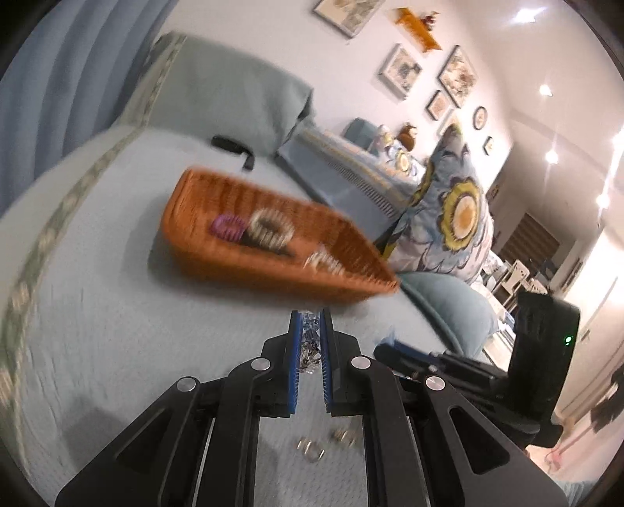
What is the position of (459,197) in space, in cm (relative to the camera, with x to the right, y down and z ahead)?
(32.8, -13.4, 45.0)

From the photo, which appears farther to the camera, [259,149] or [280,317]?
[259,149]

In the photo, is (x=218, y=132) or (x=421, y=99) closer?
(x=218, y=132)

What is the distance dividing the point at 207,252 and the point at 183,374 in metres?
0.10

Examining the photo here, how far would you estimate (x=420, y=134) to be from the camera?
5.224ft

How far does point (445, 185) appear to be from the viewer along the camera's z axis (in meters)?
0.45

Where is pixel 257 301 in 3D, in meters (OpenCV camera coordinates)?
(-0.056, 0.046, 0.245)

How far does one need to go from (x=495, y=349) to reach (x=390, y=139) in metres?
1.19

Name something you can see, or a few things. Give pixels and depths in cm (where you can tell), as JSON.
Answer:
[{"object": "purple coil tie", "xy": [227, 227]}, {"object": "clear crystal bead bracelet", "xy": [310, 343]}, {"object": "basket", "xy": [218, 257], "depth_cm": 18.0}]

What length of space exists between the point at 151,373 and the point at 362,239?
335mm

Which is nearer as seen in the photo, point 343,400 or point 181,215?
point 343,400

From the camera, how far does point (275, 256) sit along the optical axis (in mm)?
234

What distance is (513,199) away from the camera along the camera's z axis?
378.3cm

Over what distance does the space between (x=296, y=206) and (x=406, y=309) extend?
281 mm

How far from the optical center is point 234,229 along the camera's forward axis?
0.29 meters

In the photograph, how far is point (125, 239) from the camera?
0.679 feet

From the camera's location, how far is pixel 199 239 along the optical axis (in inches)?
7.04

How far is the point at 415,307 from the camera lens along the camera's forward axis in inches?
18.49
